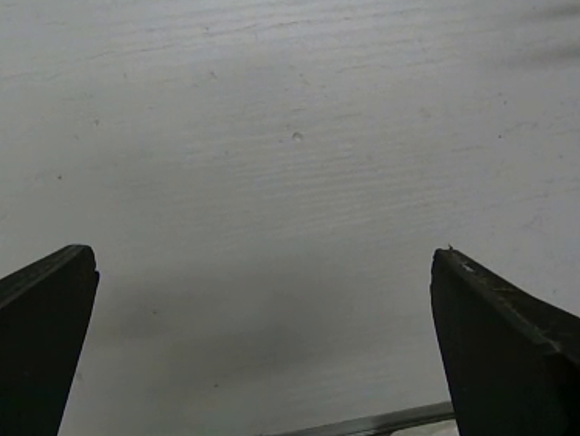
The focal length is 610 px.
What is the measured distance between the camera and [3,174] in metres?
0.24

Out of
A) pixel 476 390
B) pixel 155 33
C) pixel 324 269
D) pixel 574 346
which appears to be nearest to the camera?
pixel 574 346

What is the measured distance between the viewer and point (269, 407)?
275 millimetres

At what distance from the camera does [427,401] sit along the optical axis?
280 millimetres

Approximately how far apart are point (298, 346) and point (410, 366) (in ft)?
0.17

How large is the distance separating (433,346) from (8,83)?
8.28 inches

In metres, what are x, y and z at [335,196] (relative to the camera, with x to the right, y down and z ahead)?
(0.019, -0.009, 0.255)

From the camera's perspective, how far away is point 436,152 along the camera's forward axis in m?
0.25

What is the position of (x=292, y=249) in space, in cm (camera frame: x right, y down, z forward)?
(0.1, 1.3, 25.9)

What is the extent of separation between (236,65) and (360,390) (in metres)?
0.15

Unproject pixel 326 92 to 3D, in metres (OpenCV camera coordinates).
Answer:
(0.015, -0.051, 0.246)

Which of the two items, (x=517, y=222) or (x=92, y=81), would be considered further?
(x=517, y=222)

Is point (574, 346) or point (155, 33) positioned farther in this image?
point (155, 33)

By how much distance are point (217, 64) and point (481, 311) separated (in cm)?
16.3

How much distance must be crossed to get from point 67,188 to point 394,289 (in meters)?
0.14

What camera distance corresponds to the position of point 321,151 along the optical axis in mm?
251

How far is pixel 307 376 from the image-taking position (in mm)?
273

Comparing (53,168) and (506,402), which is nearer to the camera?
(506,402)

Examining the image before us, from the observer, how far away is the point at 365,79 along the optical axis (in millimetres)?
246

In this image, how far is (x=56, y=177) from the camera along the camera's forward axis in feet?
0.81

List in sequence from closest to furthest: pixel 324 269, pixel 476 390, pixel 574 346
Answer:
pixel 574 346
pixel 476 390
pixel 324 269

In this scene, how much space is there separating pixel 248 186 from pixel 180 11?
0.245ft

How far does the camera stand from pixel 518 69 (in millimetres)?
249
